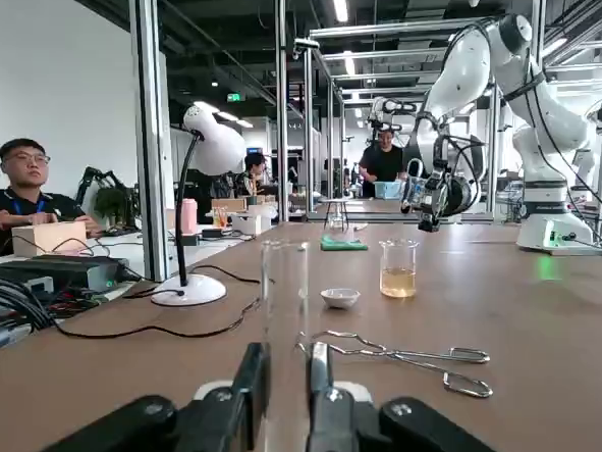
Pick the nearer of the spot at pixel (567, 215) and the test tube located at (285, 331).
test tube located at (285, 331)

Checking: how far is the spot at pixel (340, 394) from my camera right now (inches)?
4.2

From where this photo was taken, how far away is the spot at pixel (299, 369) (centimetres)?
14.1

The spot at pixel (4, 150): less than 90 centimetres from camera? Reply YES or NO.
NO

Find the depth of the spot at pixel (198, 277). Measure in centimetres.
79.3

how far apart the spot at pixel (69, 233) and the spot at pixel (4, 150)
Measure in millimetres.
892

